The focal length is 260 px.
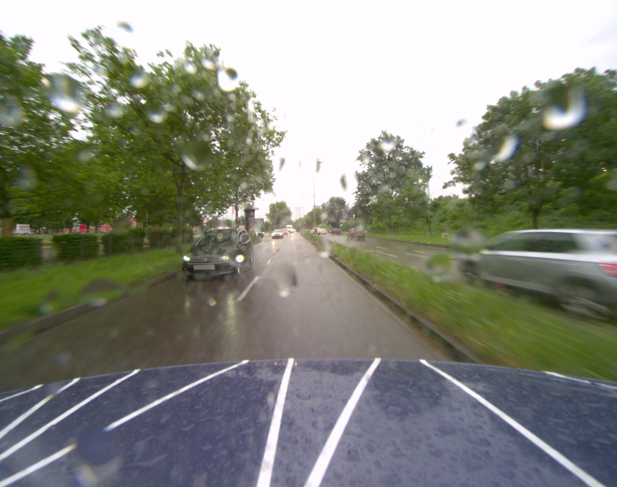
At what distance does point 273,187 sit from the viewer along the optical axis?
89.8 feet

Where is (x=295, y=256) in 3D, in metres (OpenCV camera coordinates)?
(-0.82, 0.73, 14.81)

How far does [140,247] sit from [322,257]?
55.7 feet

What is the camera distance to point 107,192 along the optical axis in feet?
58.4

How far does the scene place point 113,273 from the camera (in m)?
8.88

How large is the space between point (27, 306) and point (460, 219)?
1735 inches

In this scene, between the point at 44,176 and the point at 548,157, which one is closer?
the point at 44,176

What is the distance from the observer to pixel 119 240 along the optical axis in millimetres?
18745

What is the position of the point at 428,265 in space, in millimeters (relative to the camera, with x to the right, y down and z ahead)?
(5115, 932, 11562)

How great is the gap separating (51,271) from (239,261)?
7.60m

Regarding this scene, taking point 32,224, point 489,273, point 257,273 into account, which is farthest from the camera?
point 32,224

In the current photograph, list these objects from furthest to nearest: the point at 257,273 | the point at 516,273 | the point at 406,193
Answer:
the point at 406,193, the point at 257,273, the point at 516,273

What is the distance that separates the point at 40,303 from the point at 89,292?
36.1 inches

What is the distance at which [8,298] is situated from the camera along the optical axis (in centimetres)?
585

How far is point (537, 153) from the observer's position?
19.3 metres

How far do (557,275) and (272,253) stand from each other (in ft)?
46.4

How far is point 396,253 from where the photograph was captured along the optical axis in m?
16.9

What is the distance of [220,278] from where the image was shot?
25.7ft

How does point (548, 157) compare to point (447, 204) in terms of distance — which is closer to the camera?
point (548, 157)

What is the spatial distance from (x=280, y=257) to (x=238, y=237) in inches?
227

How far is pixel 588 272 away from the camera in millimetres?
4312

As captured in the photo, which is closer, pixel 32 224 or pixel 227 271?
pixel 227 271

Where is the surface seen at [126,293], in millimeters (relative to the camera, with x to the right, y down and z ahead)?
(-4714, 1295, 6374)
